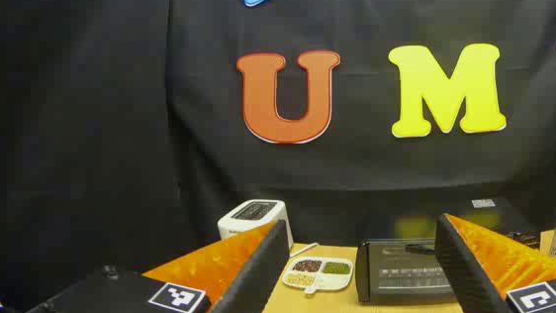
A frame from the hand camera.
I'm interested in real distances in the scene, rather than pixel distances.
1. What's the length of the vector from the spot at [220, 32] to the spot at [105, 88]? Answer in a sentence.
The vector from the spot at [220, 32] to the spot at [105, 88] has a length of 15.8 inches.
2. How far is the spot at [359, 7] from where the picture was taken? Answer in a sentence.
Looking through the camera, the spot at [359, 7] is about 29.8 inches away.
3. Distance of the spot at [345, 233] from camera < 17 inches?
No.
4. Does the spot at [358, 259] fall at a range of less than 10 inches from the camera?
No.
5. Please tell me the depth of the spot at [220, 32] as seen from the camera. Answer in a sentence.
The spot at [220, 32] appears at a camera distance of 35.1 inches.
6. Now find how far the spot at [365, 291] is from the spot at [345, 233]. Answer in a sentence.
The spot at [365, 291] lies at a distance from the spot at [345, 233] of about 13.8 inches.
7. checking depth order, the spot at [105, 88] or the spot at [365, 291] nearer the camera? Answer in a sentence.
Comparing the spot at [105, 88] and the spot at [365, 291], the smaller distance from the camera belongs to the spot at [365, 291].
